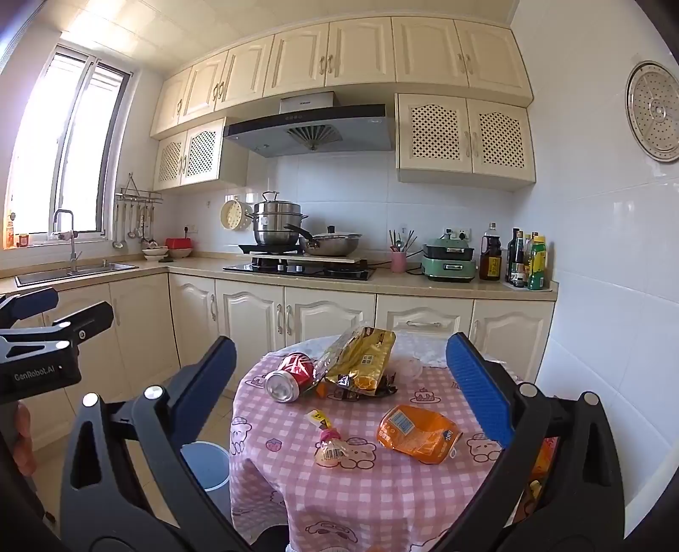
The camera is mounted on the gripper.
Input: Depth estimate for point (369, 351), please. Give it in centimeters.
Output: 45 centimeters
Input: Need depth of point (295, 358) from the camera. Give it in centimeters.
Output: 45 centimeters
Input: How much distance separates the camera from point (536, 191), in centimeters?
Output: 105 centimeters
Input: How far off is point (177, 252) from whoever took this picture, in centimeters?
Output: 177 centimeters
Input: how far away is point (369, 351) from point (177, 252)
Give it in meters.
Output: 1.89 meters
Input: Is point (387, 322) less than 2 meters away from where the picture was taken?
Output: Yep
